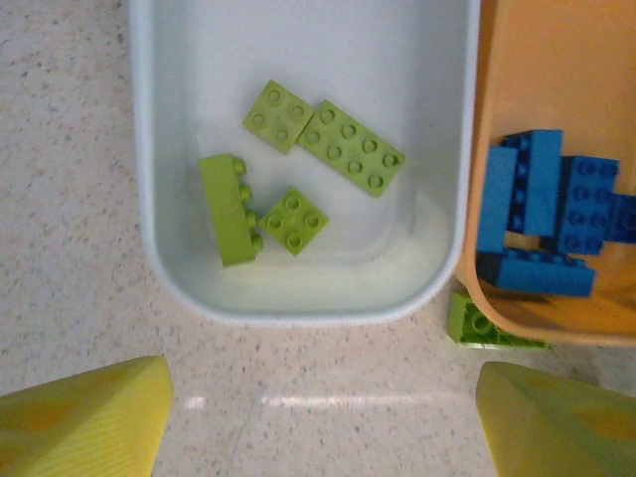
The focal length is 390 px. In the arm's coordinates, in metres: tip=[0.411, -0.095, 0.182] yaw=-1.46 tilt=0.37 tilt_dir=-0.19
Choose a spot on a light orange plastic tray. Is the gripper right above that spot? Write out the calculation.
Light orange plastic tray: pixel (557, 60)
Spot straight below the gripper: (296, 258)
Gap right in the image ≈ 0.174 m
Gap up in the image ≈ 0.131 m
Image right, in the arm's axes = (cos(yaw), sin(yaw)) = (cos(-1.46), sin(-1.46)) = (0.111, -0.994)
Image up, in the arm's axes = (-sin(yaw), cos(yaw)) = (0.994, 0.111)
Move = gap right × image right + gap up × image up = 0.174 × (0.111, -0.994) + 0.131 × (0.994, 0.111) = (0.150, -0.158) m
New position = tip + move = (0.411, -0.095) + (0.150, -0.158) = (0.561, -0.253) m
Length of the move = √(0.150² + (-0.158)²) = 0.218 m
Lined up (within 0.02 m)? 0.218 ≥ 0.02, so no
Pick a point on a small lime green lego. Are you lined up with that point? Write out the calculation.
Small lime green lego: pixel (235, 223)
Spot straight below the gripper: (296, 258)
Gap right in the image ≈ -0.036 m
Gap up in the image ≈ 0.027 m
Image right, in the arm's axes = (cos(yaw), sin(yaw)) = (cos(-1.46), sin(-1.46)) = (0.111, -0.994)
Image up, in the arm's axes = (-sin(yaw), cos(yaw)) = (0.994, 0.111)
Move = gap right × image right + gap up × image up = -0.036 × (0.111, -0.994) + 0.027 × (0.994, 0.111) = (0.023, 0.039) m
New position = tip + move = (0.411, -0.095) + (0.023, 0.039) = (0.434, -0.056) m
Length of the move = √(0.023² + 0.039²) = 0.045 m
Lined up (within 0.02 m)? 0.045 ≥ 0.02, so no
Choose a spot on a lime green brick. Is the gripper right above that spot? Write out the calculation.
Lime green brick: pixel (332, 136)
Spot straight below the gripper: (296, 258)
Gap right in the image ≈ 0.023 m
Gap up in the image ≈ 0.079 m
Image right, in the arm's axes = (cos(yaw), sin(yaw)) = (cos(-1.46), sin(-1.46)) = (0.111, -0.994)
Image up, in the arm's axes = (-sin(yaw), cos(yaw)) = (0.994, 0.111)
Move = gap right × image right + gap up × image up = 0.023 × (0.111, -0.994) + 0.079 × (0.994, 0.111) = (0.081, -0.014) m
New position = tip + move = (0.411, -0.095) + (0.081, -0.014) = (0.492, -0.109) m
Length of the move = √(0.081² + (-0.014)²) = 0.082 m
Lined up (within 0.02 m)? 0.082 ≥ 0.02, so no
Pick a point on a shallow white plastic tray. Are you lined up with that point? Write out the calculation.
Shallow white plastic tray: pixel (392, 60)
Spot straight below the gripper: (296, 258)
Gap right in the image ≈ 0.061 m
Gap up in the image ≈ 0.127 m
Image right, in the arm's axes = (cos(yaw), sin(yaw)) = (cos(-1.46), sin(-1.46)) = (0.111, -0.994)
Image up, in the arm's axes = (-sin(yaw), cos(yaw)) = (0.994, 0.111)
Move = gap right × image right + gap up × image up = 0.061 × (0.111, -0.994) + 0.127 × (0.994, 0.111) = (0.133, -0.047) m
New position = tip + move = (0.411, -0.095) + (0.133, -0.047) = (0.544, -0.142) m
Length of the move = √(0.133² + (-0.047)²) = 0.141 m
Lined up (within 0.02 m)? 0.141 ≥ 0.02, so no
